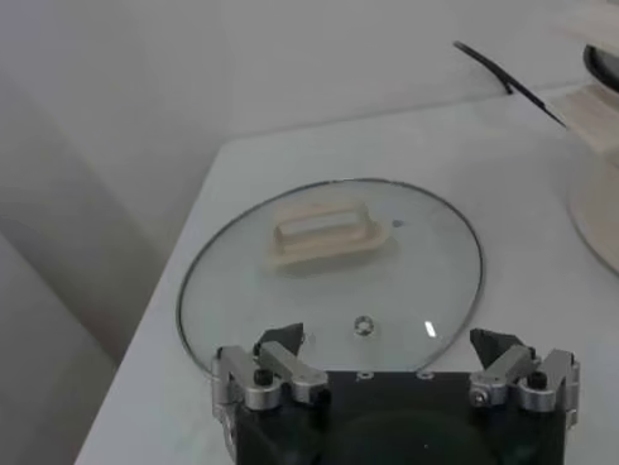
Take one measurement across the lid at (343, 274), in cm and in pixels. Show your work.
Actual size: about 28.1 cm
Edges: (182, 278), (483, 272)
Size in the image = sqrt((483 - 182)^2 + (278 - 272)^2) = 301 px
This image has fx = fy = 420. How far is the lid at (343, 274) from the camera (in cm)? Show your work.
Distance from the camera = focal length * actual size / size in the image = 420 * 28.1 / 301 = 39.2 cm
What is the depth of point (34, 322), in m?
0.584
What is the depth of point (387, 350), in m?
0.305
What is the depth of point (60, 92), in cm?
57.0
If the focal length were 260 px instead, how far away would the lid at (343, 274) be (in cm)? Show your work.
Distance from the camera = focal length * actual size / size in the image = 260 * 28.1 / 301 = 24.3 cm
